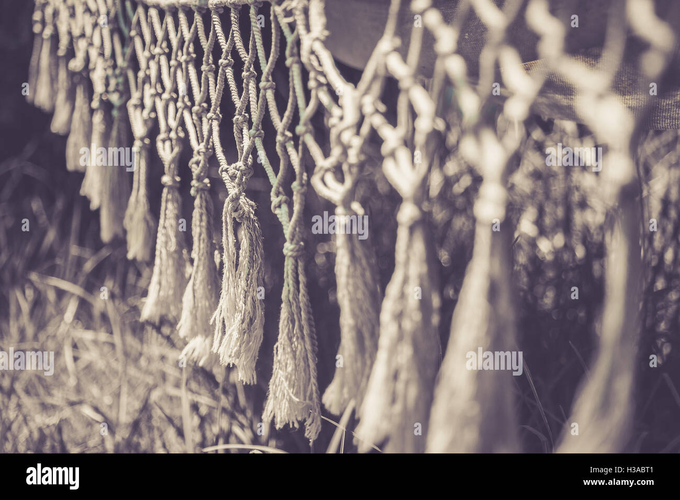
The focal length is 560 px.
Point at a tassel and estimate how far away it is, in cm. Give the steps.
Pixel: (616, 326)
Edges: (600, 451), (625, 140)
Apparent span = sqrt((625 - 600)^2 + (451 - 140)^2) = 312 px
True span ≈ 13.0 cm
Depth = focal length * true span / apparent span = 560 * 13.0 / 312 = 23.3 cm
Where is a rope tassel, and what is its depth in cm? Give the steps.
Pixel: (472, 334)
Edges: (468, 452), (496, 183)
Apparent span = sqrt((496 - 468)^2 + (452 - 183)^2) = 270 px
True span ≈ 11.7 cm
Depth = focal length * true span / apparent span = 560 * 11.7 / 270 = 24.3 cm
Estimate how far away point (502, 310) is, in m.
0.24
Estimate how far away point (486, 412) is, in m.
0.24
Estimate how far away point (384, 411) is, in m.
0.26
